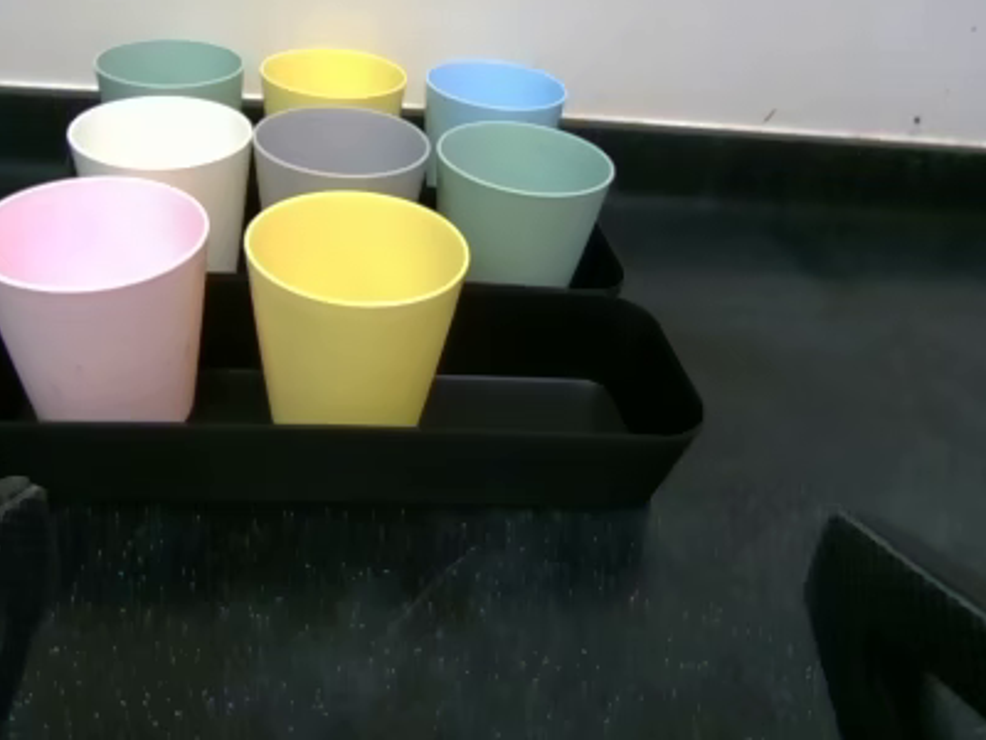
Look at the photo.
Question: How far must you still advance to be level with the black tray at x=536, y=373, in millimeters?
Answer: 232mm from the fingertips.

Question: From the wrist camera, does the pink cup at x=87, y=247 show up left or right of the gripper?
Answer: Looks like left.

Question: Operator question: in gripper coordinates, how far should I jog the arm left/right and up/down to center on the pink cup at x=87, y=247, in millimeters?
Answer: You'd move 122mm to the left and 38mm down.

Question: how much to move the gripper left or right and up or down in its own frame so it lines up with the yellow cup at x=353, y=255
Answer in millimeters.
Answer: Move 27mm to the left and 46mm down.

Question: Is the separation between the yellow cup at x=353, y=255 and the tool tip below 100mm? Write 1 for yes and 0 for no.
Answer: 0

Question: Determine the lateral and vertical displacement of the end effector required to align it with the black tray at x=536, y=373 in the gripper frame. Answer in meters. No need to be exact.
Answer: Go 0.05m to the right and 0.11m down.

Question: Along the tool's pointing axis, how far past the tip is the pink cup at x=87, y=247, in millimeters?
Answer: Around 188mm forward.

